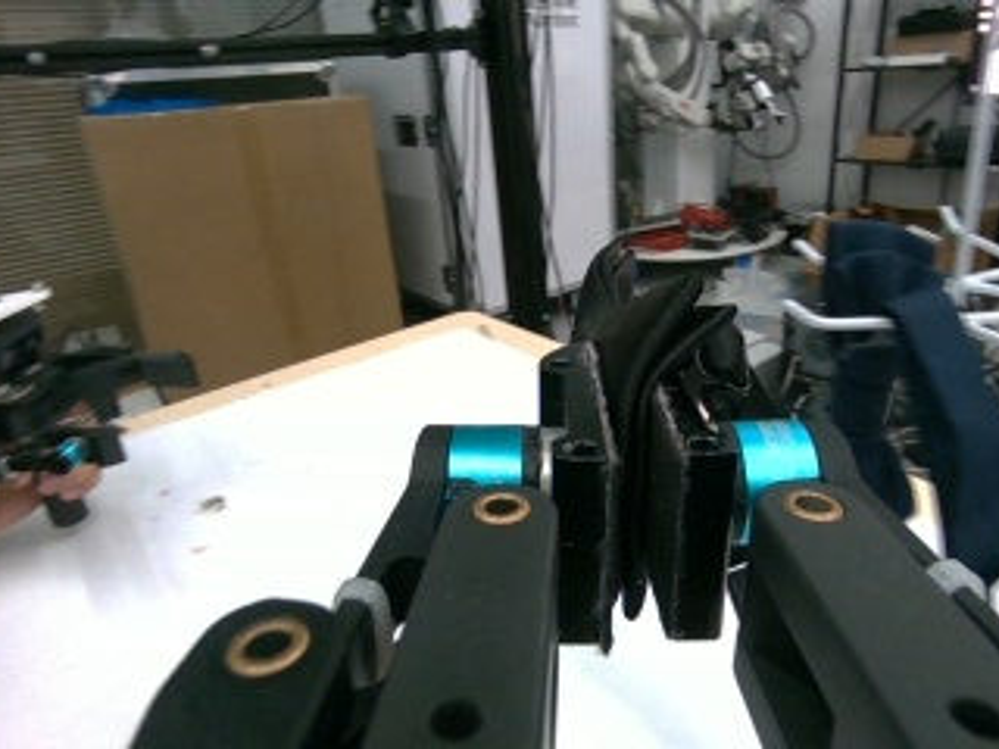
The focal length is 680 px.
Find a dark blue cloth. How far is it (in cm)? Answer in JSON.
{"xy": [881, 276], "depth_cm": 21.0}
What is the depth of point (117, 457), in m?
0.395
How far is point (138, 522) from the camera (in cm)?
49.5
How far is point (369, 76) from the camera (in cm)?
237.8
